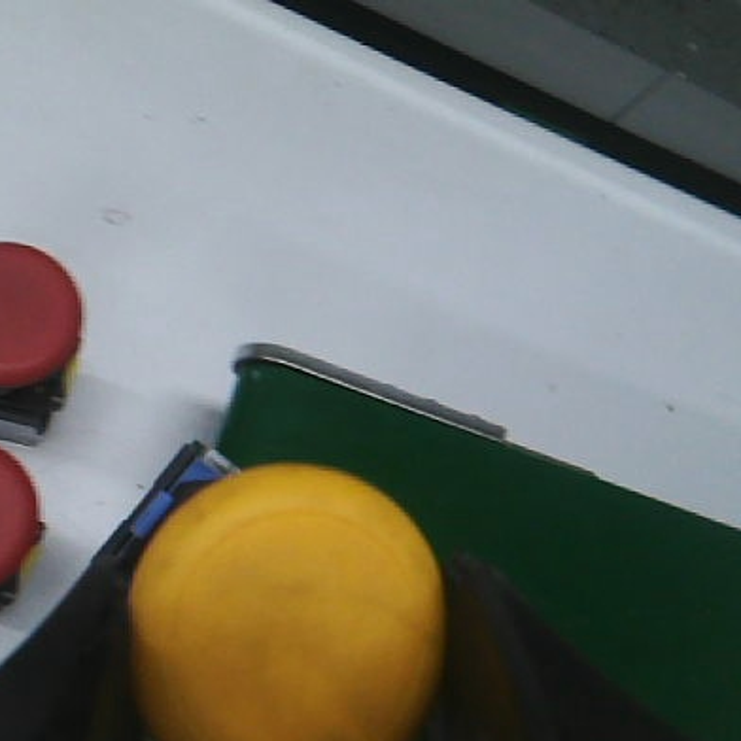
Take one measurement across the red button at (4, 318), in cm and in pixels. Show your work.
True size ≈ 3.7 cm
Endpoints: (4, 242), (4, 386)
Apparent size = 386 - 242 = 144 px
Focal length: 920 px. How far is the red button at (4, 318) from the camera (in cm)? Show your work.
Depth = focal length · true size / apparent size = 920 · 3.7 / 144 = 23.6 cm
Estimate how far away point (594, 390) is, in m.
0.373
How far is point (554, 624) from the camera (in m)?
0.260
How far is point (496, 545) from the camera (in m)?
0.261
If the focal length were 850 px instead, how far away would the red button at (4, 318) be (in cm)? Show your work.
Depth = focal length · true size / apparent size = 850 · 3.7 / 144 = 21.8 cm
